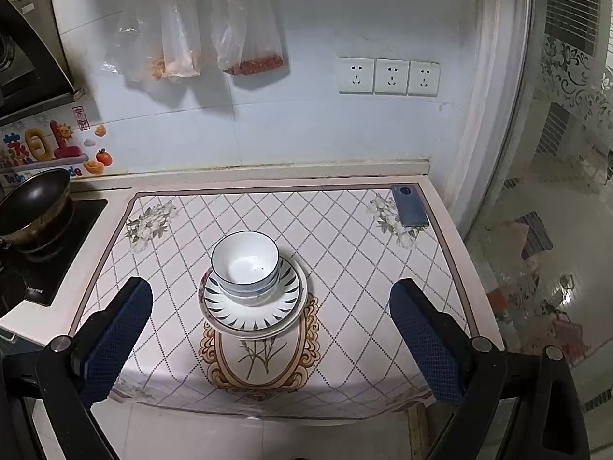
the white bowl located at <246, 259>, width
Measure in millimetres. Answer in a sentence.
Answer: The breadth of the white bowl located at <246, 259> is about 116 millimetres.
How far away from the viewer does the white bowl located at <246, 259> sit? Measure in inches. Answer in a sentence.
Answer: The white bowl located at <246, 259> is at a depth of 21.0 inches.
